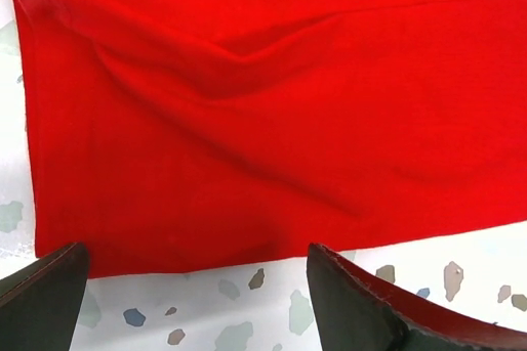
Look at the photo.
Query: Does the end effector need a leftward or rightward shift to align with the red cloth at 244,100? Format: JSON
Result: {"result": "right"}
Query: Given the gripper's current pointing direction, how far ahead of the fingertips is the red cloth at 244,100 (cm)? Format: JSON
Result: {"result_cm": 5.1}
